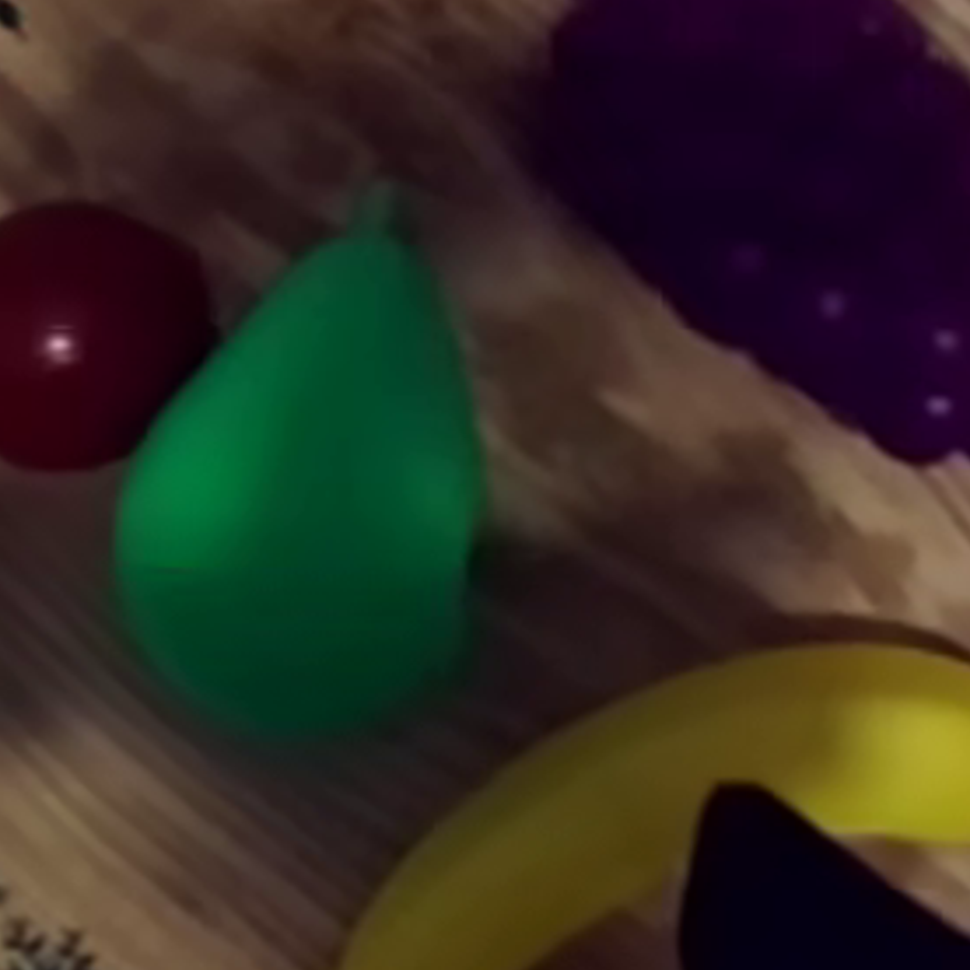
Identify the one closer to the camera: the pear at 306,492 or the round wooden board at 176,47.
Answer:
pear
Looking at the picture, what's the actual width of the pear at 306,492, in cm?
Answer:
7
